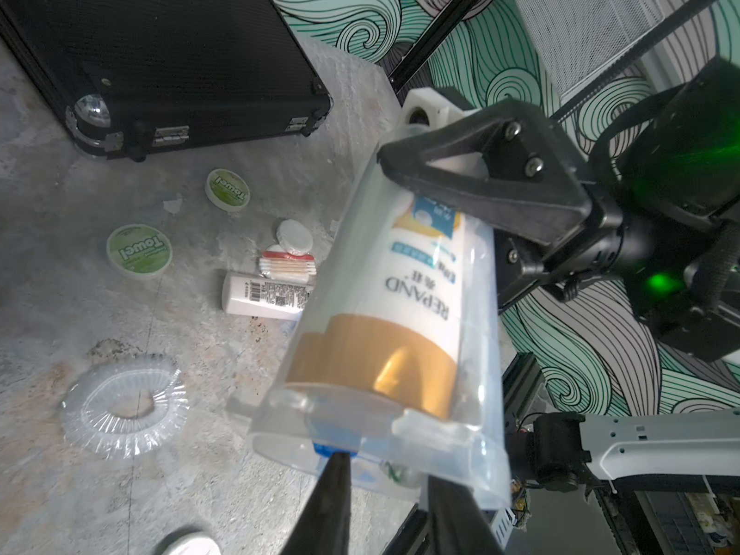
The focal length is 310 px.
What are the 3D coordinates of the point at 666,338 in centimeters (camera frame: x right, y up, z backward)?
(19.2, -3.7, -18.9)

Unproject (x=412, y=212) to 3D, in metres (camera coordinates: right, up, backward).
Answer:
(0.016, 0.022, -0.112)

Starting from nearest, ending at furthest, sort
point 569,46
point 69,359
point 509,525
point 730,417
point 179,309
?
point 69,359 < point 179,309 < point 730,417 < point 509,525 < point 569,46

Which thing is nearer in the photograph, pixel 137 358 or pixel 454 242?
pixel 454 242

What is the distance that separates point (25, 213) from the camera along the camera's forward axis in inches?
9.86

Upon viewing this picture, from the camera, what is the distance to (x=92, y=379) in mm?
239

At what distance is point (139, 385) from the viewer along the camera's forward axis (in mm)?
252

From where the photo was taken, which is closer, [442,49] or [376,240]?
[376,240]

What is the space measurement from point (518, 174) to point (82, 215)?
1.087ft

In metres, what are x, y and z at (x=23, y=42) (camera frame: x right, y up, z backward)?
(-0.258, 0.165, -0.252)

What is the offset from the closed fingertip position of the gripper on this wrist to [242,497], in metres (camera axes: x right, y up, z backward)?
(-0.114, -0.123, -0.174)

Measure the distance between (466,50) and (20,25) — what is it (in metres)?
0.694

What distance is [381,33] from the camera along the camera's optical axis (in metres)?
0.648

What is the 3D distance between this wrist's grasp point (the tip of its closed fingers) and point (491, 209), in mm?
90

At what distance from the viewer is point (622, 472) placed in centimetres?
35.7

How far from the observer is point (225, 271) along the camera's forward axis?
1.083 feet

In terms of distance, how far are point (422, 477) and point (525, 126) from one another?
0.134 meters

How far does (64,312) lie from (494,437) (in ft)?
1.003

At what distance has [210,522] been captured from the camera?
250mm

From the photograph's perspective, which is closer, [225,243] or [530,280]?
[530,280]

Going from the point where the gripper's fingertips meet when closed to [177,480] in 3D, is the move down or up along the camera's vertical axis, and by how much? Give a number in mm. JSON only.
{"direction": "down", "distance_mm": 96}

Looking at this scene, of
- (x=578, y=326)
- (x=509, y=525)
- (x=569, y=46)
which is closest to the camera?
(x=509, y=525)

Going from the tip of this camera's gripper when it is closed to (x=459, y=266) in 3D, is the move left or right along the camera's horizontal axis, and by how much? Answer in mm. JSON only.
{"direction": "right", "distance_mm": 26}

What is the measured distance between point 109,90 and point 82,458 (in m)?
0.254

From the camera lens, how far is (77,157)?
284mm

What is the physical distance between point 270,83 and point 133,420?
0.352m

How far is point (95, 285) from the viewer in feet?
0.856
